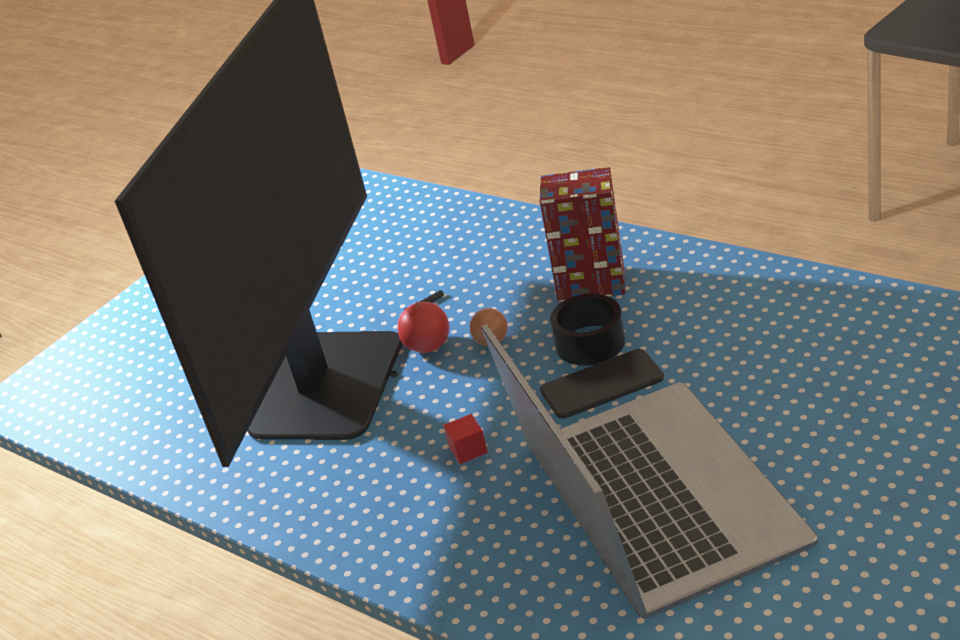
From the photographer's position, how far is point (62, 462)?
67.93 inches

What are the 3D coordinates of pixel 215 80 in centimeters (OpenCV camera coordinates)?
(-29.7, -26.9, 145.0)

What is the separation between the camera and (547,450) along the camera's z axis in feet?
4.623

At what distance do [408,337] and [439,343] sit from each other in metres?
0.043

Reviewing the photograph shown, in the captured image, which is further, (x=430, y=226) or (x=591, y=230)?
(x=430, y=226)

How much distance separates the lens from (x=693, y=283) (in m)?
1.790

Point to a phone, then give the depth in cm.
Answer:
(601, 383), 163.9 cm

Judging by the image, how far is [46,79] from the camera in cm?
464.1

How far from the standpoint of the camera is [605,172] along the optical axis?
174.4cm

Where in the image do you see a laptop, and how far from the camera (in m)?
(660, 492), 1.458 m

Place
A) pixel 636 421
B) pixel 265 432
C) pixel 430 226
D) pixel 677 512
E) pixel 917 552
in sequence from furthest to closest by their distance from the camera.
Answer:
pixel 430 226, pixel 265 432, pixel 636 421, pixel 677 512, pixel 917 552

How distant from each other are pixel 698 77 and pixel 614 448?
240.4cm

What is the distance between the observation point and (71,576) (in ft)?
8.274

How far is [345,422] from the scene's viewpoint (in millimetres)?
1668

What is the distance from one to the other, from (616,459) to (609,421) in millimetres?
70

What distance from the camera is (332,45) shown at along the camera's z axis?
4411 mm

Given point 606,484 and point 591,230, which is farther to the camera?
point 591,230

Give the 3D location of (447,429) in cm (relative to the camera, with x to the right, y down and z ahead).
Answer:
(-4.0, 13.4, 157.5)

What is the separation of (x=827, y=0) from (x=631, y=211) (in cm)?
125.9
